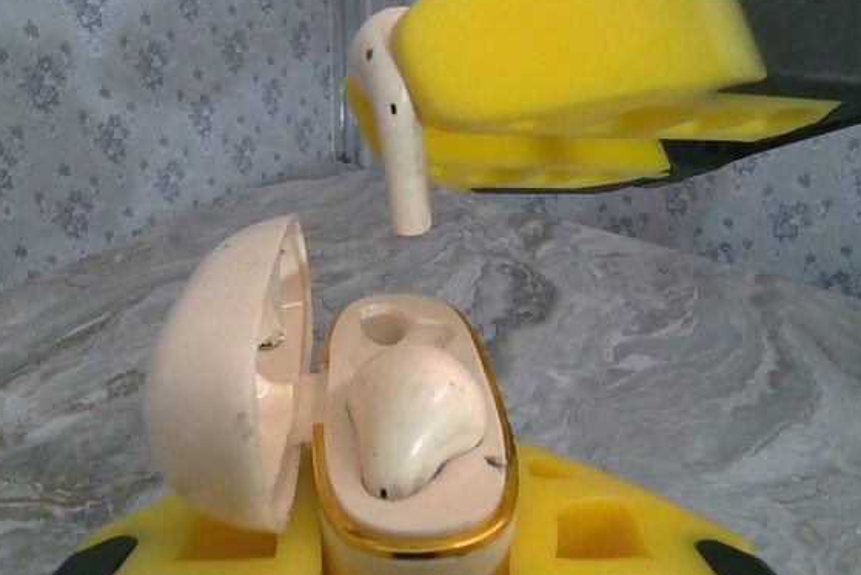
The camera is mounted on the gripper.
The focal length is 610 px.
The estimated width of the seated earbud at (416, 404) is 1.4 centimeters.
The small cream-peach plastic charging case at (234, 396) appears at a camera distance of 5.2 centimeters.
